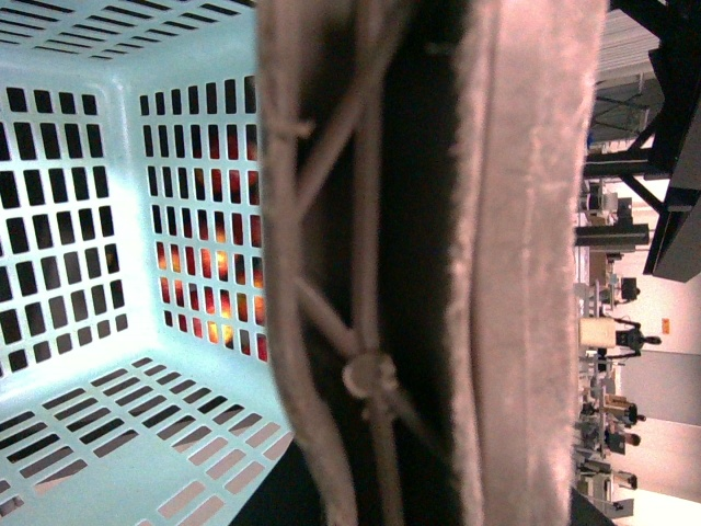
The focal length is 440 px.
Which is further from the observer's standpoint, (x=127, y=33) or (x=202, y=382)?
(x=202, y=382)

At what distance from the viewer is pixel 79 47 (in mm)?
242

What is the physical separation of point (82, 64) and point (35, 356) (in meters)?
0.186

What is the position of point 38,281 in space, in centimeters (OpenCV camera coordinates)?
(-19.4, 0.7, 27.0)

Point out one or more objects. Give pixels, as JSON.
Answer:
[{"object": "handle", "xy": [372, 275]}]

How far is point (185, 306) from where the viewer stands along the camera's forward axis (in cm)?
32.2

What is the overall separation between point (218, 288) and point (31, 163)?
129mm

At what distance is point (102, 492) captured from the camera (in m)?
0.223

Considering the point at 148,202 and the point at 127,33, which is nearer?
the point at 127,33

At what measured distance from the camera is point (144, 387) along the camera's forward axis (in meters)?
0.301

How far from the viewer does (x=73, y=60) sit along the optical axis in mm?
261

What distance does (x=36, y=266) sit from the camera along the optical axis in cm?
26.4

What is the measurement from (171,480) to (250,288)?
4.62 inches

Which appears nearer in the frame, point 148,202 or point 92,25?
point 92,25

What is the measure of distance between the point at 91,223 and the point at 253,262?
0.382 ft

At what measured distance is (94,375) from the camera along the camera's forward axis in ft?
1.013

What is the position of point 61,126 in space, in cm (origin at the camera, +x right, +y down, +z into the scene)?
(-17.7, -8.8, 26.6)

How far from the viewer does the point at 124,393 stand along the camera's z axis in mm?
290
